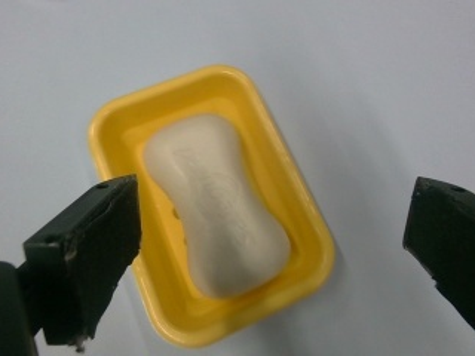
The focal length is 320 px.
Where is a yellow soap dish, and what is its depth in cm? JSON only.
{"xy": [195, 319], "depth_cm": 14.8}
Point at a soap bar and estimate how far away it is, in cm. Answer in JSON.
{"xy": [236, 241], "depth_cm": 14.6}
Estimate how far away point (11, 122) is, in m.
0.20
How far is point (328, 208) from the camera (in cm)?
19.5
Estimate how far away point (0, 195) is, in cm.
18.5
